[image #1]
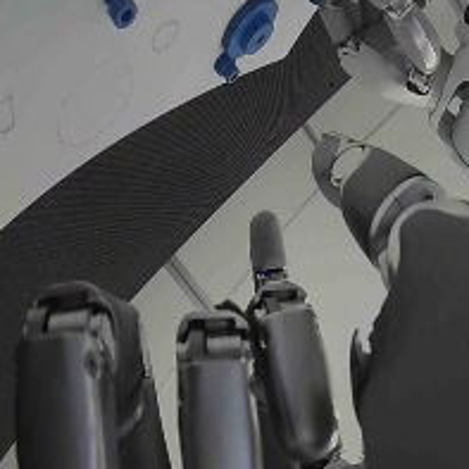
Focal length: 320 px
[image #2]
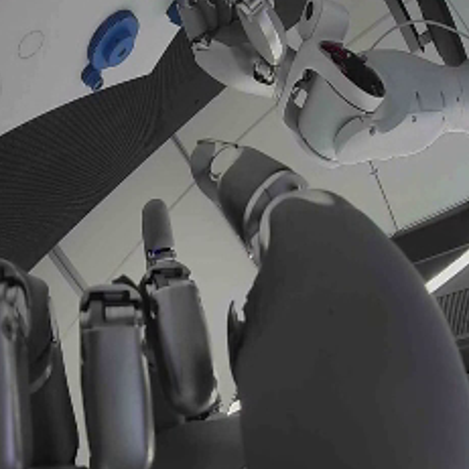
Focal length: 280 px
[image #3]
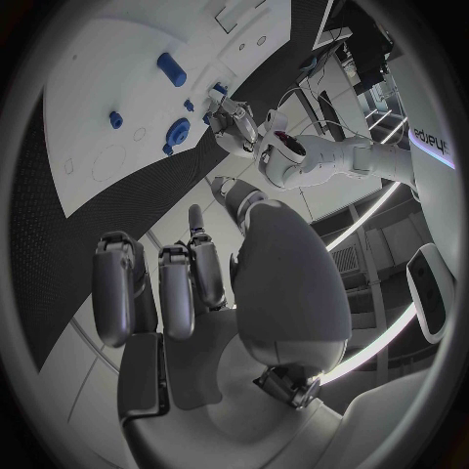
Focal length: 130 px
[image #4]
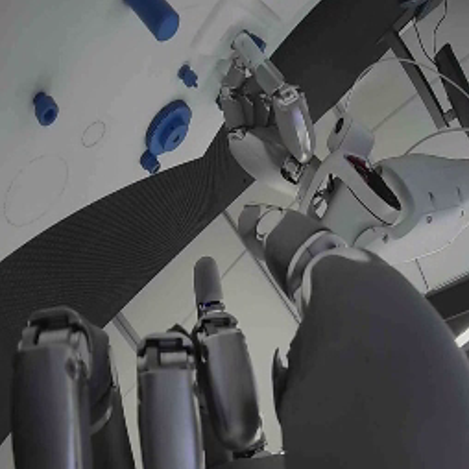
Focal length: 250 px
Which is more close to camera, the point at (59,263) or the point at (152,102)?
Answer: point at (152,102)
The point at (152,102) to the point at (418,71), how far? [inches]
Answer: 37.0
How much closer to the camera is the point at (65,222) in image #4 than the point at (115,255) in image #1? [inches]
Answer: 10.5
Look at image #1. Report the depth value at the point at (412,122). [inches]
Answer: 55.7
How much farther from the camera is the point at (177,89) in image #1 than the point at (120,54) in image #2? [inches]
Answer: 2.1
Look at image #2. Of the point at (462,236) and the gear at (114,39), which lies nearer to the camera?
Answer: gear at (114,39)
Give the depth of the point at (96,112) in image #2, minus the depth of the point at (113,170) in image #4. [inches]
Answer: 4.1
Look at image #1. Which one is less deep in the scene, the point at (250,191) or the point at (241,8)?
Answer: point at (241,8)
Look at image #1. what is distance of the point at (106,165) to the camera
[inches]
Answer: 12.6
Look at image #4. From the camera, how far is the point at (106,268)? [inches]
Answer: 19.1
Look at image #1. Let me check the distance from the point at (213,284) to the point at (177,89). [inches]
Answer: 46.3
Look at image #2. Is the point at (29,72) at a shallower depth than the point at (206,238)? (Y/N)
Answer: Y
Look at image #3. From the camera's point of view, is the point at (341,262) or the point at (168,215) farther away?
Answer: point at (341,262)
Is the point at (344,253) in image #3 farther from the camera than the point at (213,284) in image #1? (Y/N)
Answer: Y
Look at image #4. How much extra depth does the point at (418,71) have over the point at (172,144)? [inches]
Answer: 15.9
